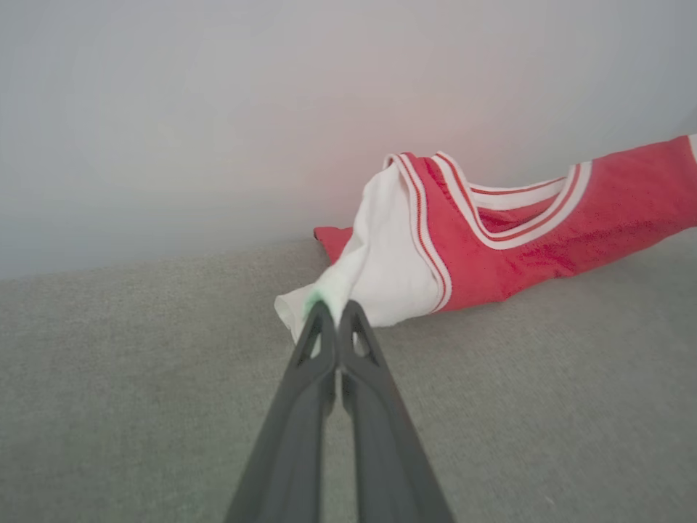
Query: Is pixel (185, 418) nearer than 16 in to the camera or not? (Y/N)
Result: Y
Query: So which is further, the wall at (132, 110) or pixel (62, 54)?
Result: My answer is the wall at (132, 110).
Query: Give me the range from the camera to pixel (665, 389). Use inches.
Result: About 10.2 in.
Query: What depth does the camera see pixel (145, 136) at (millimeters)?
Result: The depth is 277 mm.
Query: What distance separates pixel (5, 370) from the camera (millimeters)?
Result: Somewhere near 204 mm.
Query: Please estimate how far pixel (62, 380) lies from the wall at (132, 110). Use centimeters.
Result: My estimate is 19.2 cm.
